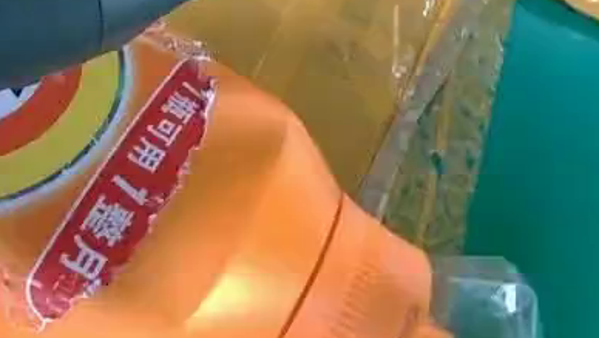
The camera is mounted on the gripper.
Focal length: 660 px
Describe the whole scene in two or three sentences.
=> An orange plastic bottle with a worn red label and a clear cap lies across the view. Behind it is a yellowish-brown surface with shiny clear tape or plastic on it, next to a green area on the right. Part of a dark grey object shows at the top left corner.
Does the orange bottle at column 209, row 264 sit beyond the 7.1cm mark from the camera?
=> Yep
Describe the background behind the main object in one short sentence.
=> It is a yellowish-brown surface with shiny clear tape or plastic, beside a plain green area.
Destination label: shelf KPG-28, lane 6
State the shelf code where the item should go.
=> KPG-28
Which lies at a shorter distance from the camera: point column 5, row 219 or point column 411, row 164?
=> Point column 5, row 219
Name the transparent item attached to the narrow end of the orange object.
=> A clear plastic cap
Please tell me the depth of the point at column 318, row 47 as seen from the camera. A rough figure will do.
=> About 23cm
